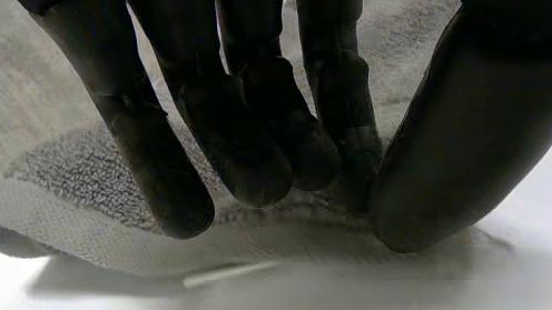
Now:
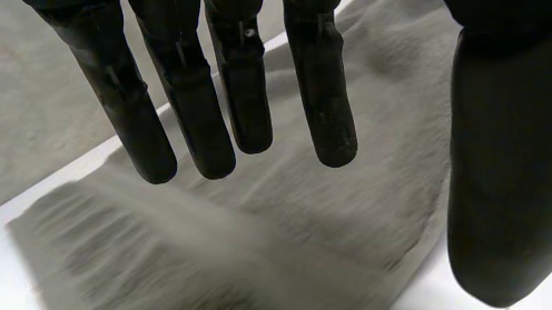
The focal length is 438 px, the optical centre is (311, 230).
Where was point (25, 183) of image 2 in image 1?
out of view
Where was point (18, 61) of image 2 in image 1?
out of view
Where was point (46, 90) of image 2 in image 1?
out of view
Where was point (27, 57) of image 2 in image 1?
out of view
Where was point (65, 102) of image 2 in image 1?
out of view
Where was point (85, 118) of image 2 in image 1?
out of view
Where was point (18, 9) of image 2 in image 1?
out of view
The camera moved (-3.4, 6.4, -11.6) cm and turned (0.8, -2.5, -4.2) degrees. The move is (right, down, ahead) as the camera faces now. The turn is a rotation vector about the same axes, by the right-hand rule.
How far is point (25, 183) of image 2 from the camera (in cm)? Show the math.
Same point in image 1: out of view, so can't triangulate
Depth: about 57.1 cm
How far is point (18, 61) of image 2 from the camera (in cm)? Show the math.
Same point in image 1: out of view, so can't triangulate
Depth: about 54.4 cm
